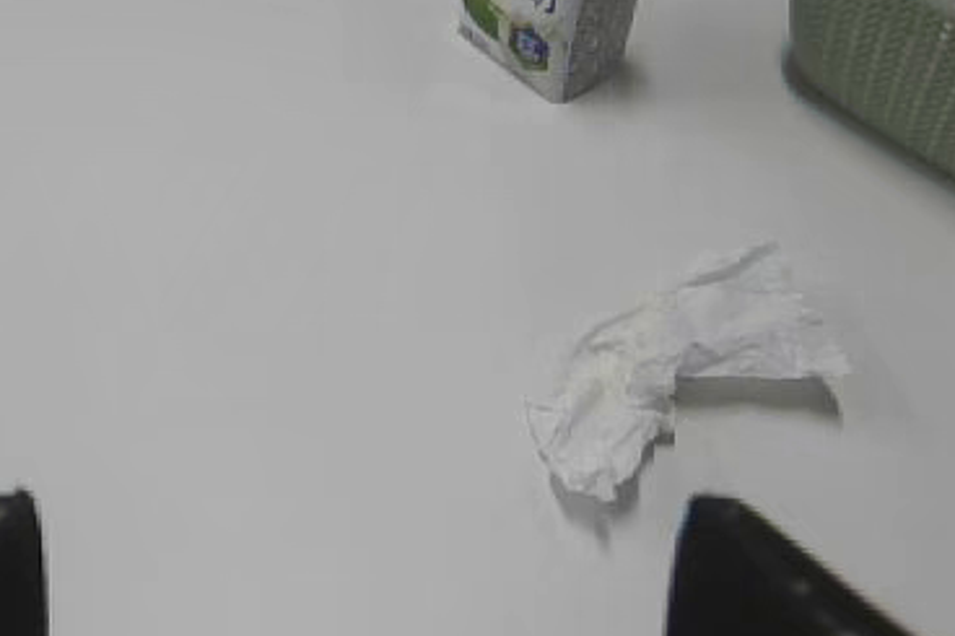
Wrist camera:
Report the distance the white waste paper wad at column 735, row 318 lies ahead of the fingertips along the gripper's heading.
0.295 m
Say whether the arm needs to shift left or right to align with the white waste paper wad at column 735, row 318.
right
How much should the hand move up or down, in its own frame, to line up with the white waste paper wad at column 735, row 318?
0.098 m down
